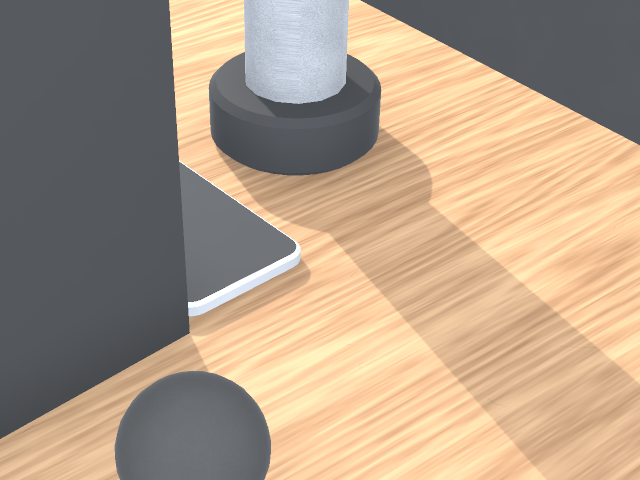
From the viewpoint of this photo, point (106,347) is 0.446 meters away.
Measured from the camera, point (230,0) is 0.769 meters away.
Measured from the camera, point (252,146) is 0.577 meters away.
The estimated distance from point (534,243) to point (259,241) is 0.136 meters.
